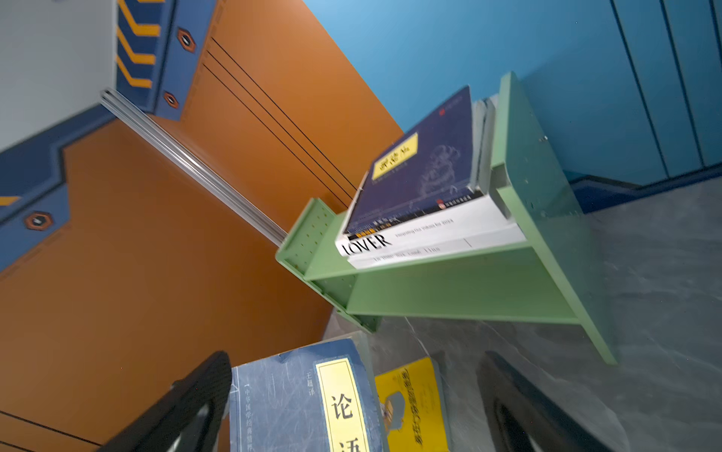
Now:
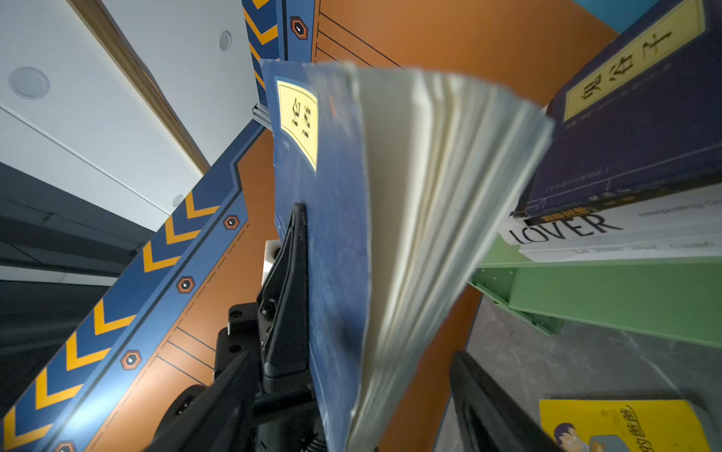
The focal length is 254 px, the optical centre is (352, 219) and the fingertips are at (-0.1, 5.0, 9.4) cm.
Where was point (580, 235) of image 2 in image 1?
[375, 248]
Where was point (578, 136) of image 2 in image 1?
[375, 189]
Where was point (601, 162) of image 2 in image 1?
[380, 203]
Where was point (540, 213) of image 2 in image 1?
[355, 231]
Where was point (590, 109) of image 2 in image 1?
[382, 176]
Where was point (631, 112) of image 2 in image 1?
[393, 181]
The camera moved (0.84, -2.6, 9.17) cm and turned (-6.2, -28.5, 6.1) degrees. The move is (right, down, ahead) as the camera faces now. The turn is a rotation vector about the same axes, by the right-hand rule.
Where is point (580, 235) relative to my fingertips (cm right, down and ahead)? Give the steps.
Same point in image 1: (375, 248)
Lens distortion: small
Corrected for the turn = (375, 248) rotated by (6.2, 28.5, -6.1) degrees = (523, 212)
Shift in x = 523 - 580 = -57 px
Pixels from centre = 523 - 352 = 171 px
Depth = (focal length * move right - pixels from centre * move ahead) / shift = (254 * 0.84 - 171 * 9.17) / (-57) = (213.36 - 1568.07) / (-57) = -1354.71 / (-57) = 23.8 cm
Right of the camera = (x - centre x) * depth / focal length = (580 - 352) * 23.8 / 254 = 21.4 cm
Down from the camera = (y - centre y) * depth / focal length = (235 - 219) * 23.8 / 254 = 1.5 cm
Offset = (right, down, depth) - fingertips = (21.4, 1.5, 23.8) - (-0.1, 5.0, 9.4) = (21.5, -3.5, 14.4) cm
Between the fingers? no
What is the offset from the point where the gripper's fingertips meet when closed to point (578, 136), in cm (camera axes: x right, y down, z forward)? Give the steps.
Same point in image 1: (375, 189)
Lens distortion: small
Corrected for the turn = (375, 189) rotated by (6.2, 28.5, -6.1) degrees = (517, 141)
Shift in x = 517 - 578 = -61 px
Pixels from centre = 517 - 352 = 165 px
Depth = (focal length * move right - pixels from centre * move ahead) / shift = (254 * 0.84 - 165 * 9.17) / (-61) = (213.36 - 1513.05) / (-61) = -1299.69 / (-61) = 21.3 cm
Right of the camera ≈ 19.0 cm
Down from the camera ≈ -6.5 cm
Offset = (right, down, depth) - fingertips = (19.0, -6.5, 21.3) - (-0.1, 5.0, 9.4) = (19.1, -11.5, 11.9) cm
Between the fingers? no
